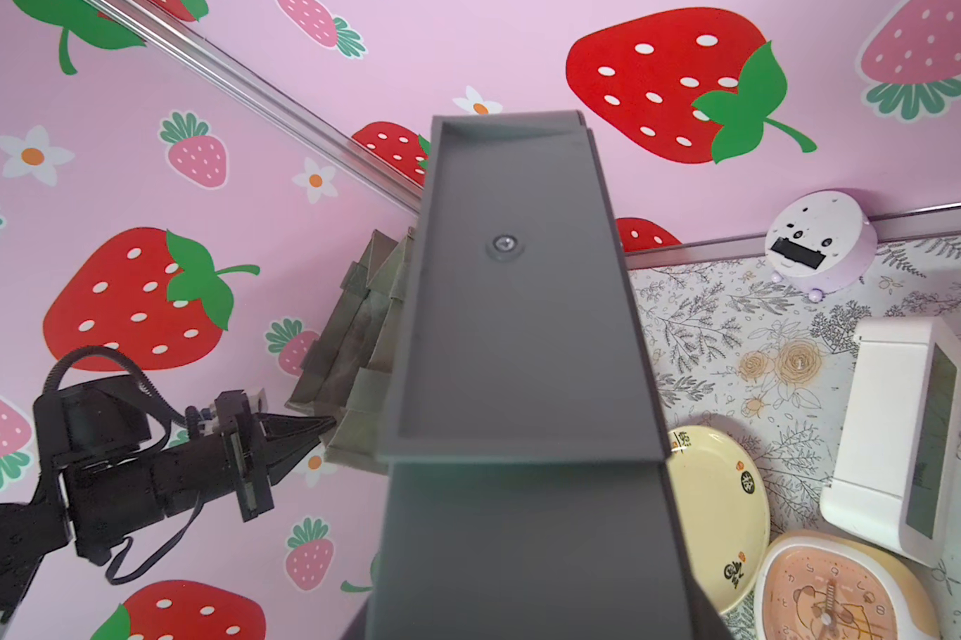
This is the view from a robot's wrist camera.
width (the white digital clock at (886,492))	0.07 metres
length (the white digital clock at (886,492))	0.13 metres
